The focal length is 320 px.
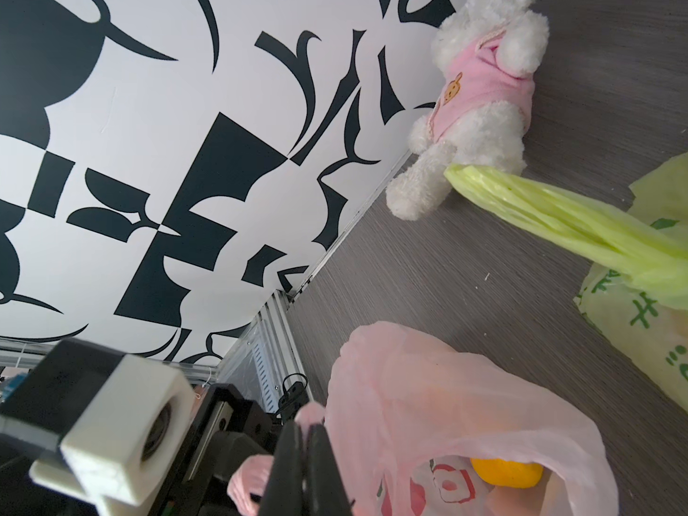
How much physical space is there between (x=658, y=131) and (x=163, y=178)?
614 mm

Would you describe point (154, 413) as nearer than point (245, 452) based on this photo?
Yes

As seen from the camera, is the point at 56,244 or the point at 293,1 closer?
the point at 293,1

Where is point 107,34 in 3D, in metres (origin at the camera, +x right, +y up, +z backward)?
(-0.283, 0.249, -0.352)

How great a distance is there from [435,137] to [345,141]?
0.589 feet

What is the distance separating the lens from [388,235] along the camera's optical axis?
549 millimetres

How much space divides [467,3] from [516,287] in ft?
1.15

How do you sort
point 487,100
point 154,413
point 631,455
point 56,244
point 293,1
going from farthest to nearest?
point 56,244 → point 293,1 → point 487,100 → point 631,455 → point 154,413

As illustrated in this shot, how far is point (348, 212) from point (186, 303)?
0.39m

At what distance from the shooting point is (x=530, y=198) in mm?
177

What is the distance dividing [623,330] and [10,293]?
76.9 cm

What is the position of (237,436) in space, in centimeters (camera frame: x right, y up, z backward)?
(-5.6, -8.6, -15.9)

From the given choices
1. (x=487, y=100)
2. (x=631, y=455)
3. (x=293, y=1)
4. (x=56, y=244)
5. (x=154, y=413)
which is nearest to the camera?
(x=154, y=413)

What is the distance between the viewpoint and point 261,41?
16.83 inches

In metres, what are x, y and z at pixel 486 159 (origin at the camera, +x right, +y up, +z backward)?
(0.134, 0.088, -0.317)

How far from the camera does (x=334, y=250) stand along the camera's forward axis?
0.64m

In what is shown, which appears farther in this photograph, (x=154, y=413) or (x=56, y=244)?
(x=56, y=244)

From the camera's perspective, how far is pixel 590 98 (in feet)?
1.30

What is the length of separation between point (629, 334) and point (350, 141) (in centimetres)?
47.7

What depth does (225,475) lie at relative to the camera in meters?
0.14

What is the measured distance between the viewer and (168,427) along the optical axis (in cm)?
10.4

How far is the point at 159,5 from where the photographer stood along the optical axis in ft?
1.18

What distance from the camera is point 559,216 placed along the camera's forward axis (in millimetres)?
172
